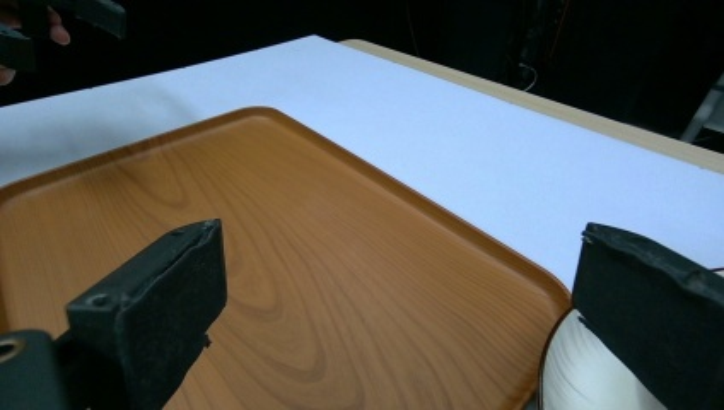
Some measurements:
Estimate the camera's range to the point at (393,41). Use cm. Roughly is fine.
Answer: 147
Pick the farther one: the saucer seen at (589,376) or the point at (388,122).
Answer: point at (388,122)
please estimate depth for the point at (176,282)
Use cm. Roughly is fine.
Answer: 7
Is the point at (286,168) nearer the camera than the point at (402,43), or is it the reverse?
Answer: point at (286,168)
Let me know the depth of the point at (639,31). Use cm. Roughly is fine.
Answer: 123
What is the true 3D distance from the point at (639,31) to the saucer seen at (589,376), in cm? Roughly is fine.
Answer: 149
